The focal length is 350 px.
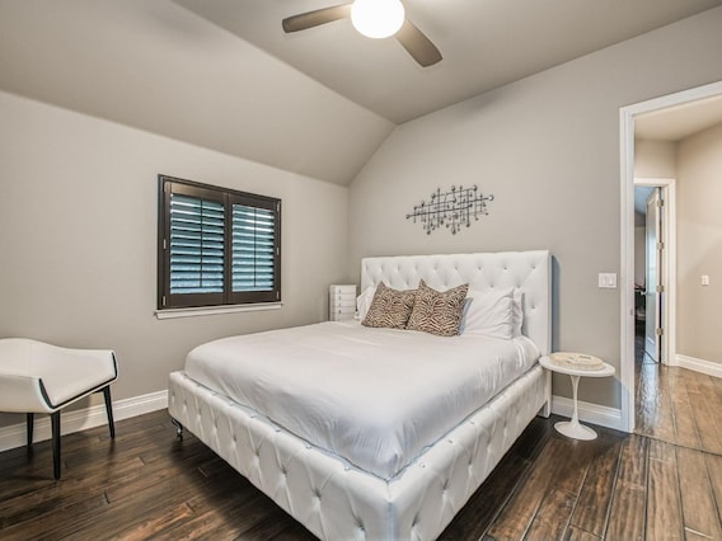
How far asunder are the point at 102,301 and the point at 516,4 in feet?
12.0

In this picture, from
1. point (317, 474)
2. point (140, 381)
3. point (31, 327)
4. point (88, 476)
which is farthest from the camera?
point (140, 381)

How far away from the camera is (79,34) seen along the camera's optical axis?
2300mm

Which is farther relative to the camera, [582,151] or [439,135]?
[439,135]

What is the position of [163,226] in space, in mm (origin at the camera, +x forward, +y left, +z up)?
(3081, 1706, 381)

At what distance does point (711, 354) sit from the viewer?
12.4 feet

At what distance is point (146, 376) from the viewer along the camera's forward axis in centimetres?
304

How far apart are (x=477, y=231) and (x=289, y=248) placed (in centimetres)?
209

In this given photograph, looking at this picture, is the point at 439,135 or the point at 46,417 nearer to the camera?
the point at 46,417

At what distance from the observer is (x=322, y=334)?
8.93ft

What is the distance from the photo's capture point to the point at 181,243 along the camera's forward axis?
3.20 meters

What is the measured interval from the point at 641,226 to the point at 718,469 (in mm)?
6387

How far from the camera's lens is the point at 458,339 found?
249 centimetres

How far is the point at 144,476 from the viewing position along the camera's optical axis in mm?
2065

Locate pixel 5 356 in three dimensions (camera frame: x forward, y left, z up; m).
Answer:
(2.32, 2.28, -0.55)

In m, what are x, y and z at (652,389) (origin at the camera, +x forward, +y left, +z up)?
(3.38, -2.92, -1.19)

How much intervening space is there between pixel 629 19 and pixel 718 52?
1.94ft

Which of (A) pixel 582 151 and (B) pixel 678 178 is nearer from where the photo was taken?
(A) pixel 582 151

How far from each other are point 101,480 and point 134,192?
2.09 m

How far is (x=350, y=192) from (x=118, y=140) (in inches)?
101

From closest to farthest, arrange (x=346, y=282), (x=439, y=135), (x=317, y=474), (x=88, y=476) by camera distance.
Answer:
(x=317, y=474) → (x=88, y=476) → (x=439, y=135) → (x=346, y=282)

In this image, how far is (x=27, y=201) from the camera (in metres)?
2.52

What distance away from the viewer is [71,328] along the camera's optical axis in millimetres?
2682
